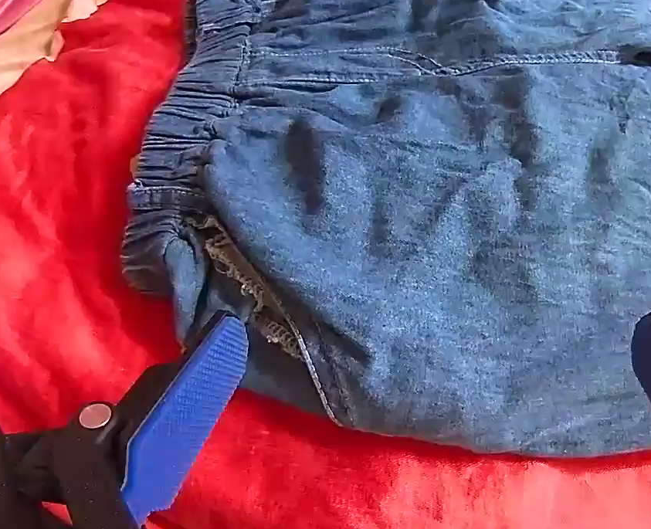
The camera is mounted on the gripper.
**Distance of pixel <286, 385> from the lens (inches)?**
6.1

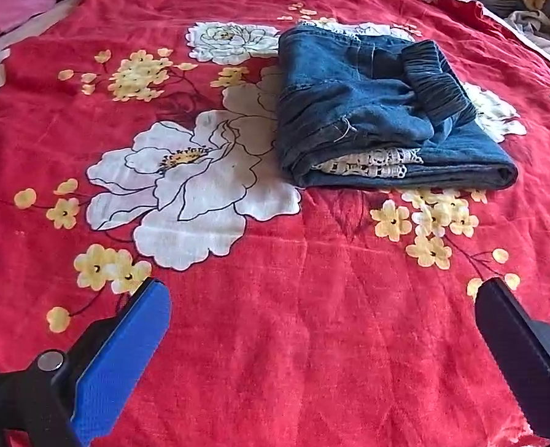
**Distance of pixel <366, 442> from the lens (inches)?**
6.4

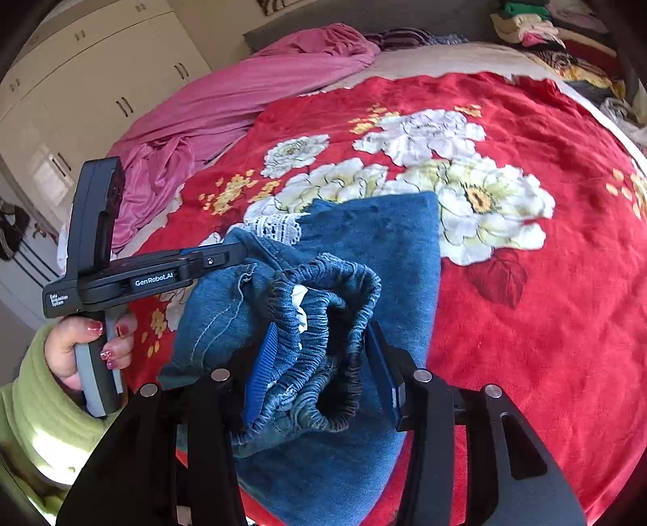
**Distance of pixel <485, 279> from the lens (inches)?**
5.1

